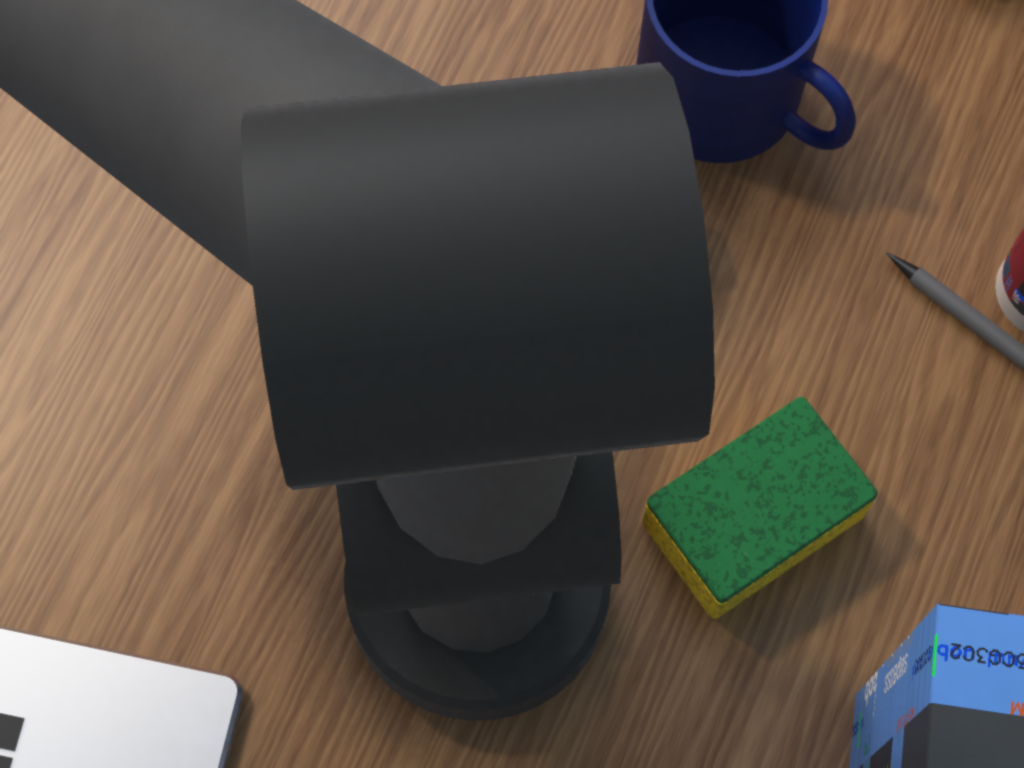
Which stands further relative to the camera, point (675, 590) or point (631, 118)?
point (675, 590)

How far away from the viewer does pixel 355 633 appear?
36.23 inches

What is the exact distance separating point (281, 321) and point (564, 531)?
1.022 ft

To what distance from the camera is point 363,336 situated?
0.450m

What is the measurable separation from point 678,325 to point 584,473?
0.943 ft

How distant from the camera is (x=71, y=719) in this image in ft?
3.035

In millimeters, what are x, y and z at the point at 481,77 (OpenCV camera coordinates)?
(-16, -164, 1055)

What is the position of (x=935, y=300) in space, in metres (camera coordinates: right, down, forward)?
(0.216, -0.043, 1.006)

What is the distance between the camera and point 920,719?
0.767 meters

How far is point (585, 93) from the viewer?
1.546 feet

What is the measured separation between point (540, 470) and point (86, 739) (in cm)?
41.7

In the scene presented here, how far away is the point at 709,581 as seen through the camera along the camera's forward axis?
0.921 metres

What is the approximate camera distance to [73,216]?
1.026 m

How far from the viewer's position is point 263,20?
1.770 feet

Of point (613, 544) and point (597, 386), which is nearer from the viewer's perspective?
point (597, 386)

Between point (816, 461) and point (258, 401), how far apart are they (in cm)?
27.9

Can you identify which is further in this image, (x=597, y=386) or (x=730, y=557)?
(x=730, y=557)
